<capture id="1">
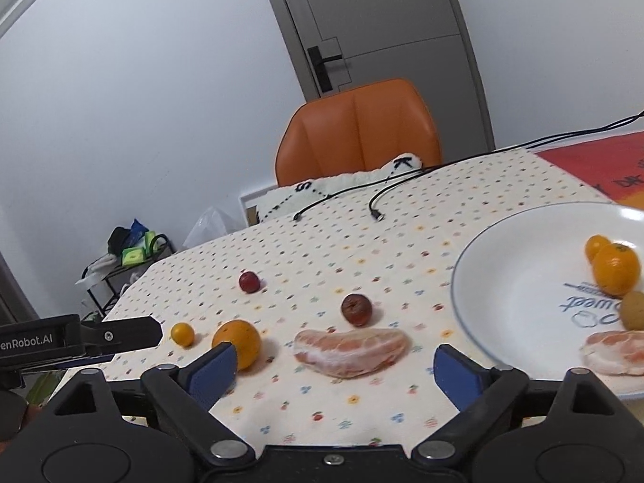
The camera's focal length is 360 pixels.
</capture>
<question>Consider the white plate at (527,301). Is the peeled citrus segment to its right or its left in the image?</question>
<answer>Left</answer>
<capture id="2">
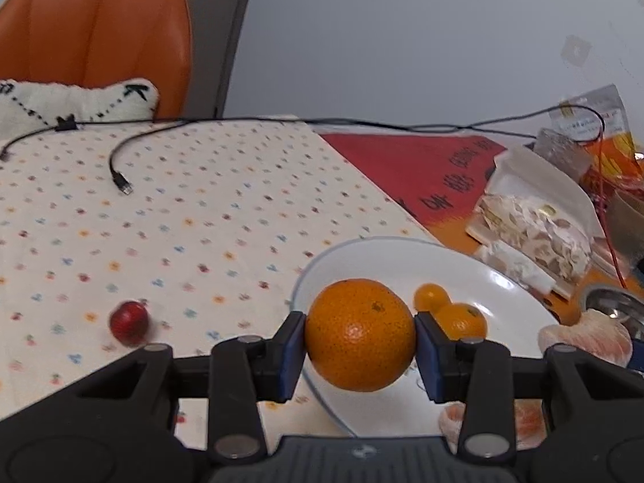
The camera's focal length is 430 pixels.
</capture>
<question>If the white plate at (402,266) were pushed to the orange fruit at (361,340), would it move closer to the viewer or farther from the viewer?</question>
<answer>Closer</answer>
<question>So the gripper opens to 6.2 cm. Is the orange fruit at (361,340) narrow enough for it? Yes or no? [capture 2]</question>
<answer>Yes</answer>
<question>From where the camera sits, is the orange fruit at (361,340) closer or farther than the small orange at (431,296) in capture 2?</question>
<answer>Closer</answer>
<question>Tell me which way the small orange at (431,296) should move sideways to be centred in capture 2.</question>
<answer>Left</answer>
